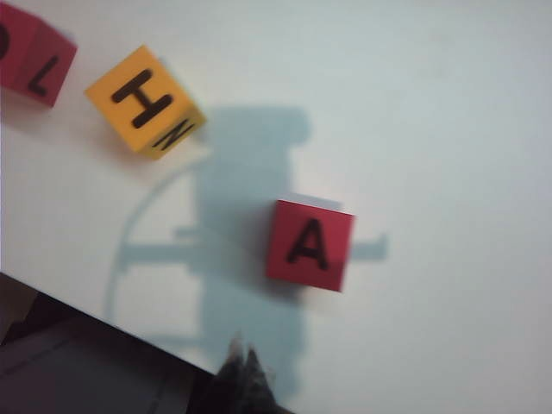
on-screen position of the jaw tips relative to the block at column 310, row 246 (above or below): below
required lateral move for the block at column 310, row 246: right
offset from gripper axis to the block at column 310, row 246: right by 25 mm, down by 72 mm
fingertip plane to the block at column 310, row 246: 140 mm
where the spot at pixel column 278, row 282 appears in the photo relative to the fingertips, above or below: above
